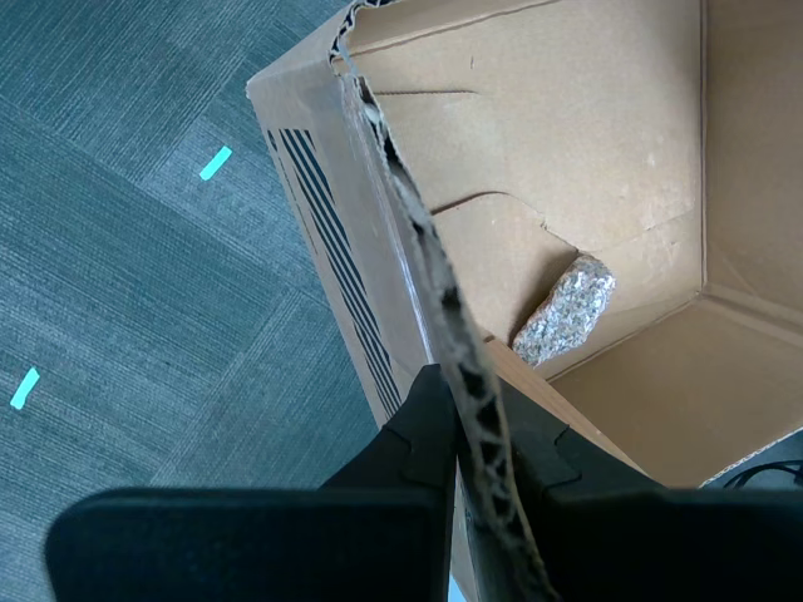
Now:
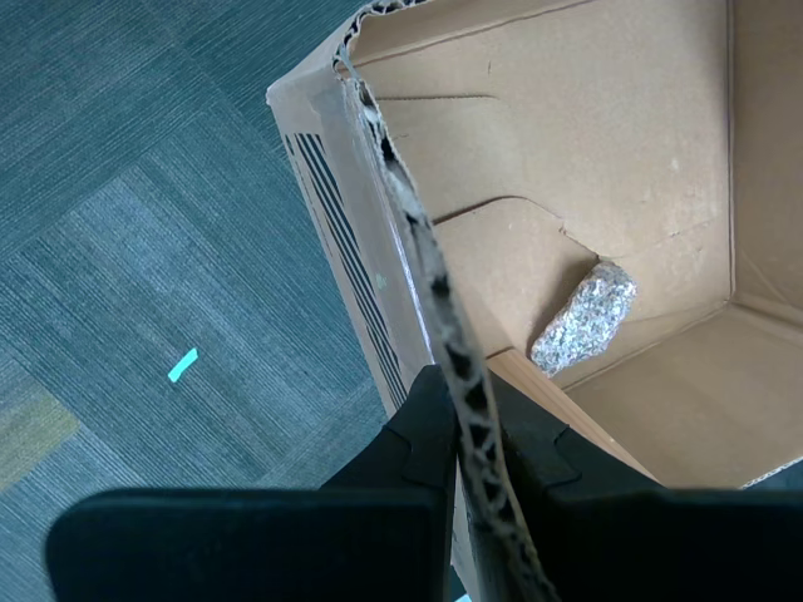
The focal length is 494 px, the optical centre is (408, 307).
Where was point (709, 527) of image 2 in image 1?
on the gripper
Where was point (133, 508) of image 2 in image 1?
on the gripper
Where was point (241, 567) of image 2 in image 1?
on the gripper
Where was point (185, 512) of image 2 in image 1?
on the gripper
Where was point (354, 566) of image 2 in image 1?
on the gripper
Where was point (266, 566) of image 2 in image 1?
on the gripper
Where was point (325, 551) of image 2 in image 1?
on the gripper
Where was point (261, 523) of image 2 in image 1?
on the gripper
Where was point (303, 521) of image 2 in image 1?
on the gripper
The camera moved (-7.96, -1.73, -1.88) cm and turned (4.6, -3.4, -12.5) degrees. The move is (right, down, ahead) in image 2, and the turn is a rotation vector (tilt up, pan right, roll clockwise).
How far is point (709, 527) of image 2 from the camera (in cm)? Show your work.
In image 1: it moves with the camera, so can't triangulate
Depth ≈ 3.4 cm
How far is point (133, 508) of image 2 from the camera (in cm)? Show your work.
In image 1: it moves with the camera, so can't triangulate
Depth ≈ 3.3 cm
